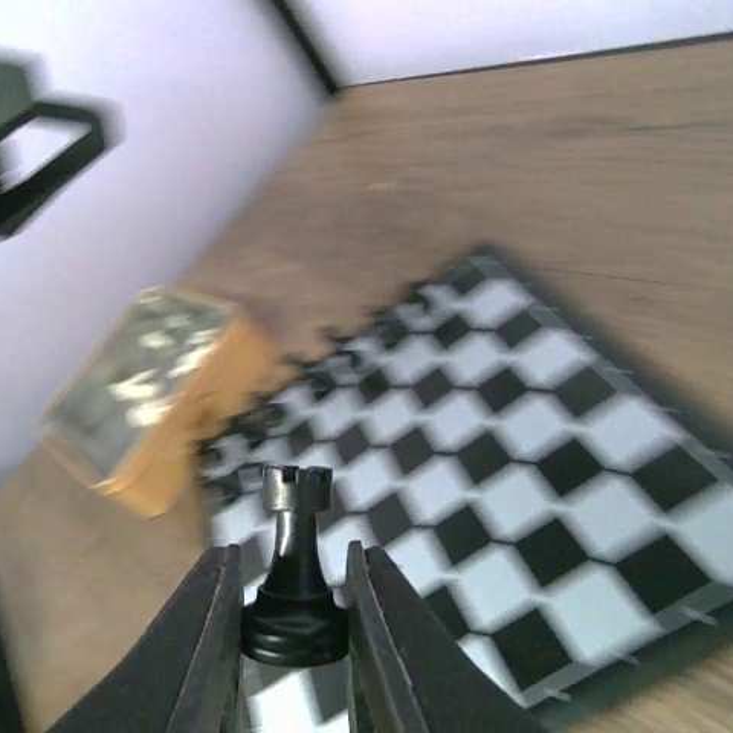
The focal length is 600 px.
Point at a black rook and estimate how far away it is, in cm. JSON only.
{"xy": [290, 581], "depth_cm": 9.2}
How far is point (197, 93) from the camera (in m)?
0.750
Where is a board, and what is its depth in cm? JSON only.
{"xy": [516, 460], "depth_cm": 31.5}
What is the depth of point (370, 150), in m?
0.647
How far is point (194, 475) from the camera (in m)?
0.491
